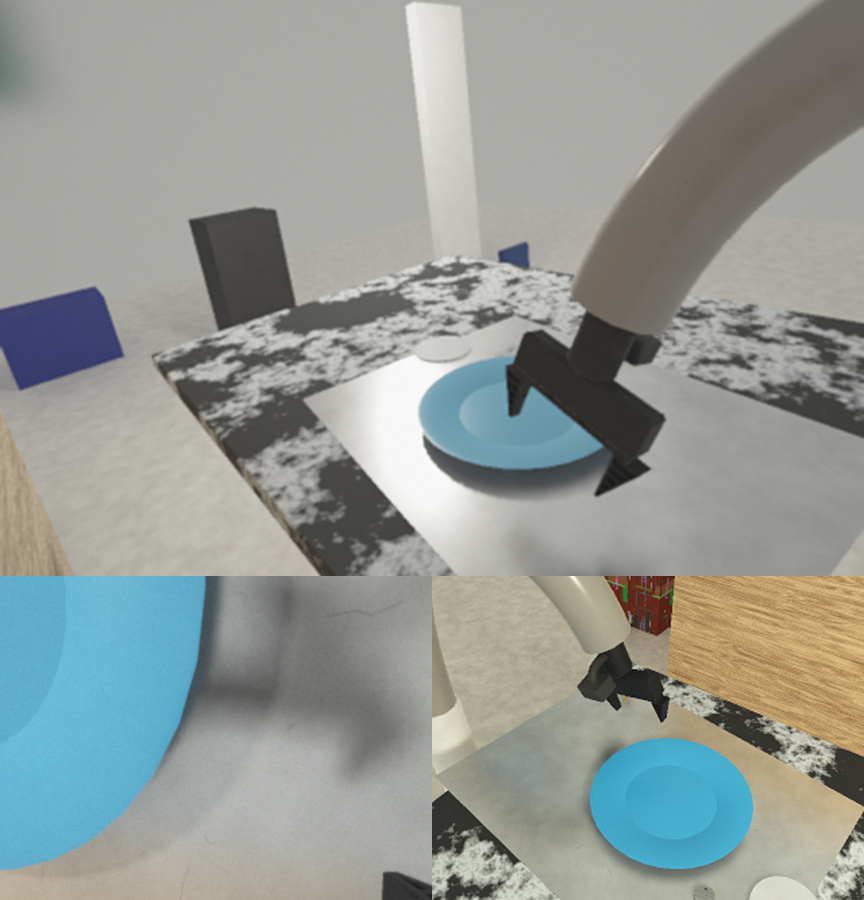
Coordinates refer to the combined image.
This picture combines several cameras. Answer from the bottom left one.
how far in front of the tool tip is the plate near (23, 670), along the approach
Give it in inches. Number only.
2.4
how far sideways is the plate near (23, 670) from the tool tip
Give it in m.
0.062 to the left
